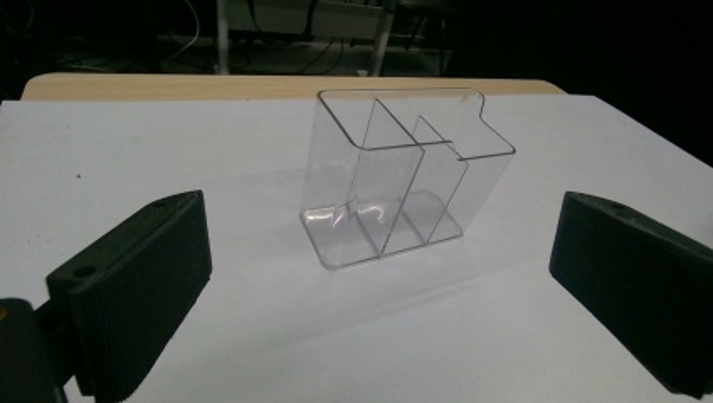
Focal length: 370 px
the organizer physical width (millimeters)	133
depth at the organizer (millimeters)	197
